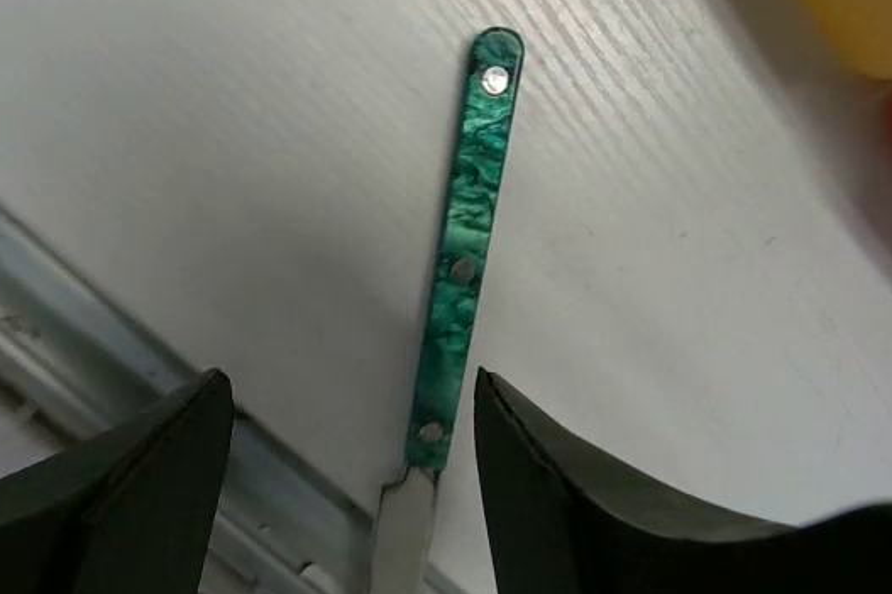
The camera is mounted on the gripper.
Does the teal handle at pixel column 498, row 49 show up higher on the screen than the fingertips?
yes
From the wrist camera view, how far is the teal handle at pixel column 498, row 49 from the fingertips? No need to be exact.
about 8 cm
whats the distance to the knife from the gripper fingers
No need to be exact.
about 7 cm
